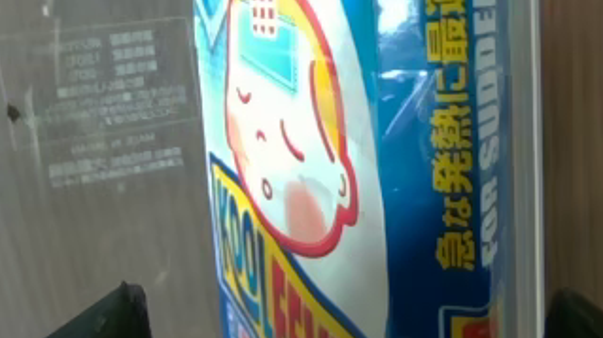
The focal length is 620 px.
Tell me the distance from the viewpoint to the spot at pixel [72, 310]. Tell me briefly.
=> Somewhere near 18.3 centimetres.
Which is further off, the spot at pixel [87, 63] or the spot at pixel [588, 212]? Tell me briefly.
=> The spot at pixel [588, 212] is the more distant one.
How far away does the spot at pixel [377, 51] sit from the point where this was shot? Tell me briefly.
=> Its depth is about 6.8 centimetres.
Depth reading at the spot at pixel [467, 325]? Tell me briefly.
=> Somewhere near 7.4 centimetres.
